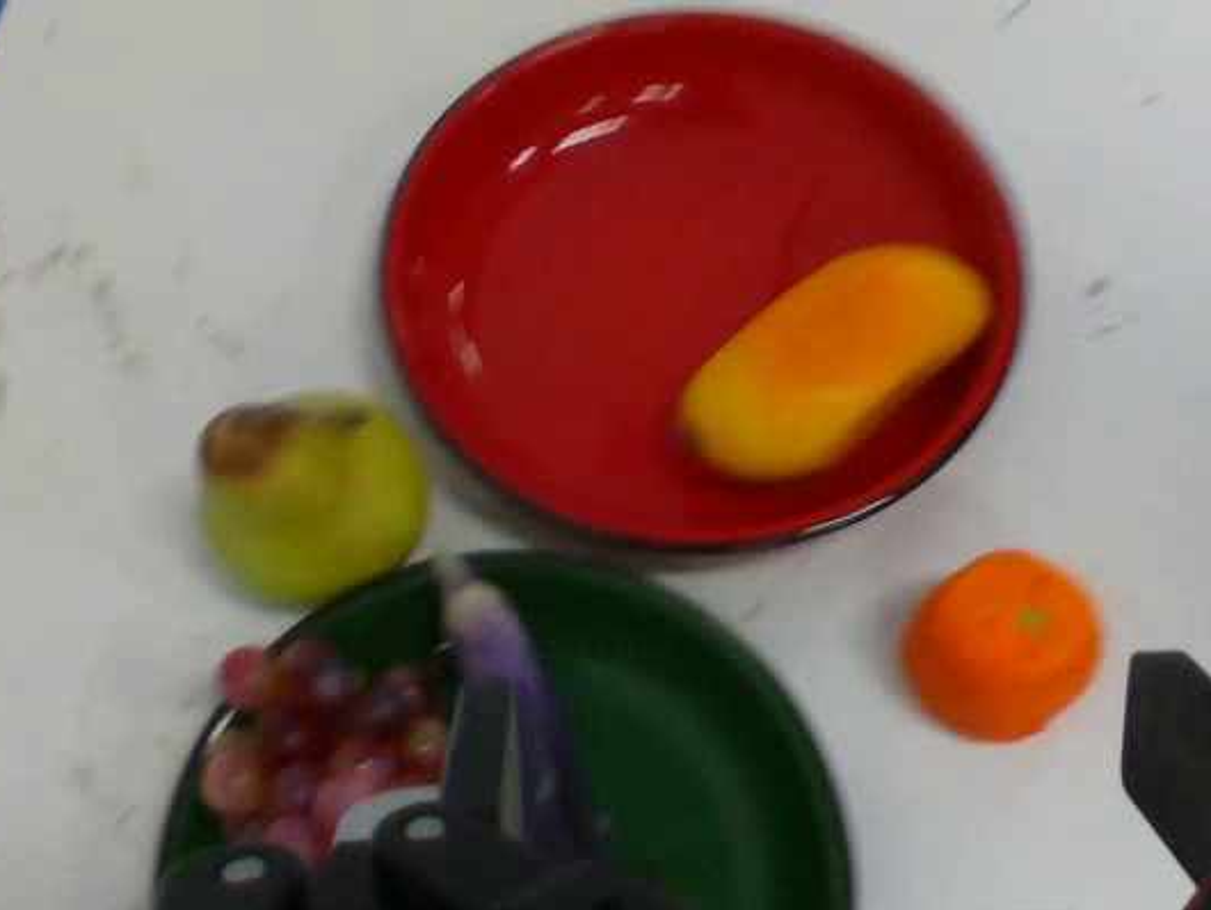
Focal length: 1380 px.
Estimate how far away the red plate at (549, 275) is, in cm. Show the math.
Real size ≈ 23.3 cm
Edge pixels: (380, 281), (1022, 281)
Apparent size = 1022 − 380 = 642 px
Depth = focal length × real size / apparent size = 1380 × 23.3 / 642 = 50.1 cm
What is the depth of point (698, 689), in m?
0.472
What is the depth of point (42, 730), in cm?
49.1
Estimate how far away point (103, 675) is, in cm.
49.8
